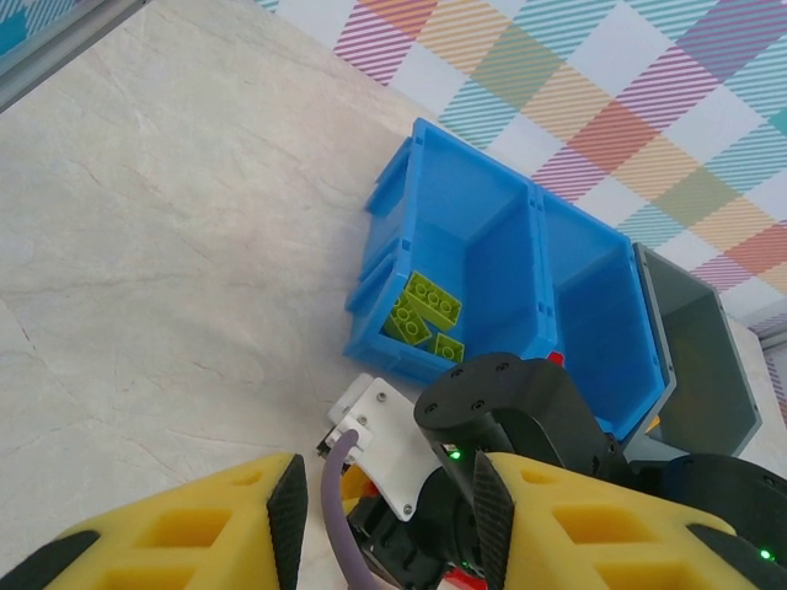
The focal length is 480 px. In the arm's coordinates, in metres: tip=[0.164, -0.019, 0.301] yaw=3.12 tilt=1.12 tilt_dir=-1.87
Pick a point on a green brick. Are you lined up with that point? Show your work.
Green brick: at (433, 304)
Spot straight below the gripper: (159, 573)
Gap right in the image ≈ 0.200 m
Gap up in the image ≈ 0.244 m
Image right, in the arm's axes = (cos(yaw), sin(yaw)) = (cos(3.12), sin(3.12)) = (-1.000, 0.022)
Image up, in the arm's axes = (-sin(yaw), cos(yaw)) = (-0.022, -1.000)
Move = gap right * image right + gap up * image up = 0.200 * (-1.000, 0.022) + 0.244 * (-0.022, -1.000) = (-0.205, -0.240) m
Target = tip + move = (0.164, -0.019) + (-0.205, -0.240) = (-0.041, -0.259) m
Distance to move = sqrt((-0.205)^2 + (-0.240)^2) = 0.316 m
Lined up (within 0.02 m)? 0.316 >= 0.02, so no
